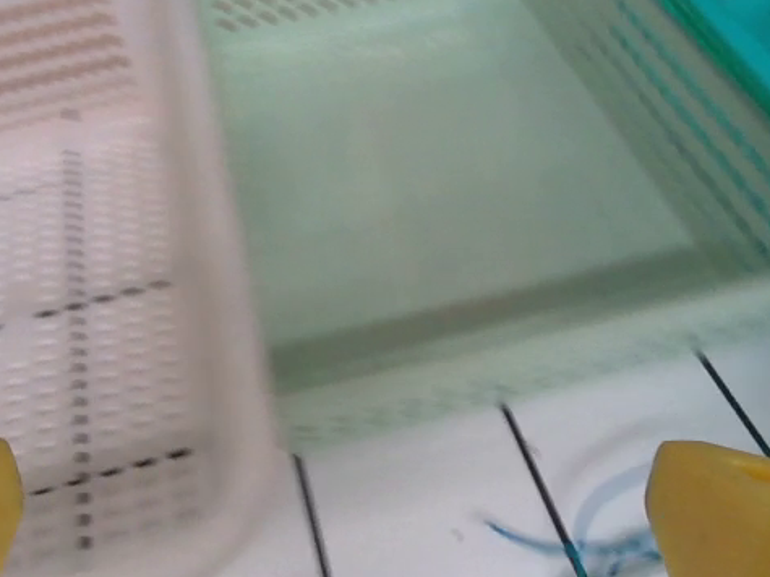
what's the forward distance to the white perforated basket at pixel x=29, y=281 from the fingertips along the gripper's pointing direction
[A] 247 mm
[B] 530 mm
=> A
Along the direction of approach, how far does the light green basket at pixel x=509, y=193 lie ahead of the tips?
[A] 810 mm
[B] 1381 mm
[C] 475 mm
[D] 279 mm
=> D
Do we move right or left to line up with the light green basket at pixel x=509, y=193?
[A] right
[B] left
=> A
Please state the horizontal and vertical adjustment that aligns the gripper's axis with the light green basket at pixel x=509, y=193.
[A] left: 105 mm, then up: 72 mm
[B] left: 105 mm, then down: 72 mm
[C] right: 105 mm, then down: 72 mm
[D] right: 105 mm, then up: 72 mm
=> C
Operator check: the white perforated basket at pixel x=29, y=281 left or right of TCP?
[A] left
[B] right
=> A
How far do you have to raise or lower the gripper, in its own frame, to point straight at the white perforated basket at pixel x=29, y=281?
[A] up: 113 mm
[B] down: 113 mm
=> B
